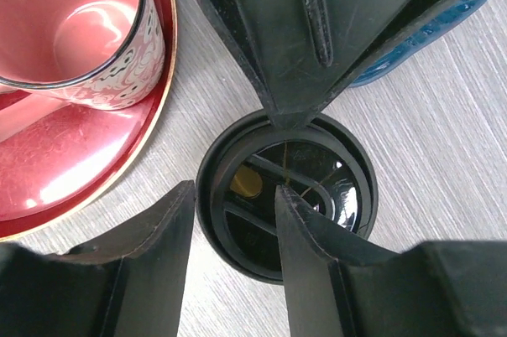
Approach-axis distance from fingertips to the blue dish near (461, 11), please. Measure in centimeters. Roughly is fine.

17

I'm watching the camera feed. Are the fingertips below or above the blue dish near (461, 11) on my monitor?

below

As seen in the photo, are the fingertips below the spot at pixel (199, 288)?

no

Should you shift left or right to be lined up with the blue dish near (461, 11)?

right

